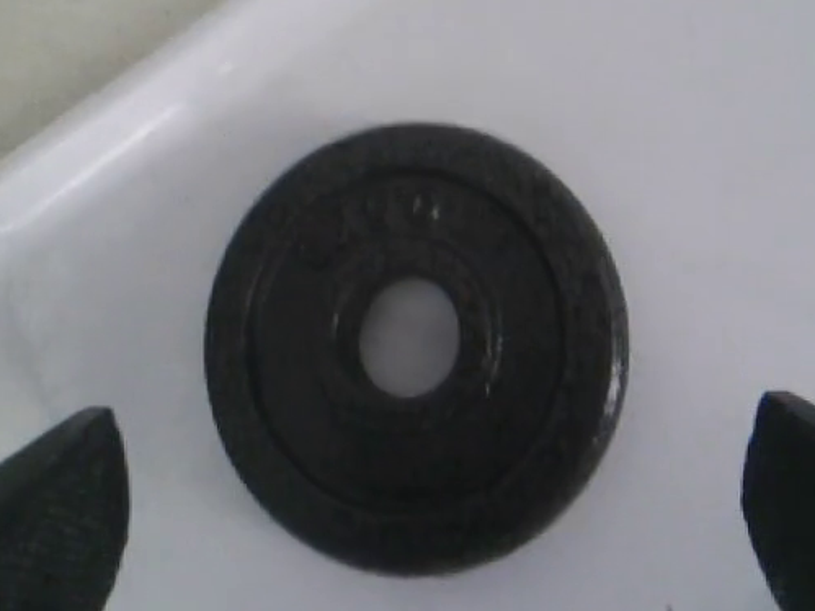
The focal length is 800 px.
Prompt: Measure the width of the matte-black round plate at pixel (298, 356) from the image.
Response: 9.0 cm

